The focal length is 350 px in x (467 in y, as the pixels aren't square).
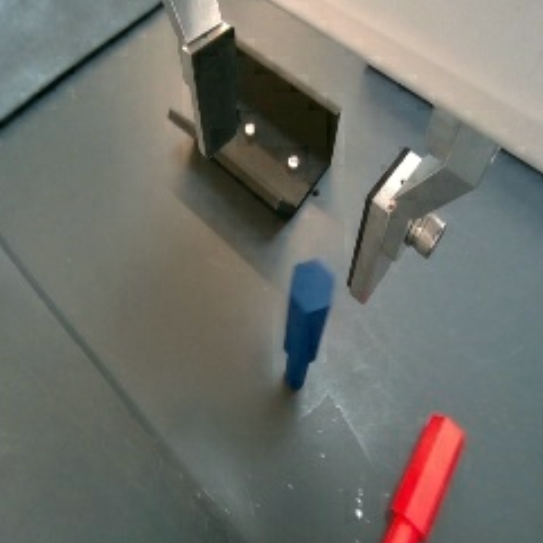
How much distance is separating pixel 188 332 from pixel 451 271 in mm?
216

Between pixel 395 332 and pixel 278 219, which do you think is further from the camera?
pixel 278 219

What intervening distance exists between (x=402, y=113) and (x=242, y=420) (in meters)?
0.280

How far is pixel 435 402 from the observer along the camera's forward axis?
9.80 inches

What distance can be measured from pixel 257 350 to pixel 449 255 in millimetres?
173

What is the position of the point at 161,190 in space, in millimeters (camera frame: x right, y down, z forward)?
(-100, -55, 315)

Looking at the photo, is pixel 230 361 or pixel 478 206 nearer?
pixel 230 361

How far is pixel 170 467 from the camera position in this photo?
0.709 feet

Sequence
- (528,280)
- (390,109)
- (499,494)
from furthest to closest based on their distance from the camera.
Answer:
(390,109) > (528,280) > (499,494)

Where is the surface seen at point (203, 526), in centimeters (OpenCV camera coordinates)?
(-3.9, 11.1, 20.1)

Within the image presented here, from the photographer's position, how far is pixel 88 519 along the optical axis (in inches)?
6.81

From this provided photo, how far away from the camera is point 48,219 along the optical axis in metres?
0.299

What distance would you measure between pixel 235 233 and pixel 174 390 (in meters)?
0.109

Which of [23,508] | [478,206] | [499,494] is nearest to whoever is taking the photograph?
[23,508]

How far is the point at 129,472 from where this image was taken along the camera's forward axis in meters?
0.202

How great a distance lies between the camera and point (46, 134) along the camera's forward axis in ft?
1.112

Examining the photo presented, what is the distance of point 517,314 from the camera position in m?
0.277

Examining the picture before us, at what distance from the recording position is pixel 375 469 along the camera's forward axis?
0.230 metres

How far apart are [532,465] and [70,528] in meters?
0.279

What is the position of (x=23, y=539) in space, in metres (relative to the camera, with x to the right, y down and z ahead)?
(-0.110, 0.090, 0.153)

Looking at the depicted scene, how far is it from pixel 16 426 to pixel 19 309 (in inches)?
3.20

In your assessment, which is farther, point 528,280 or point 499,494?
point 528,280

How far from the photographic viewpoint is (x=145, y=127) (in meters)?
0.345
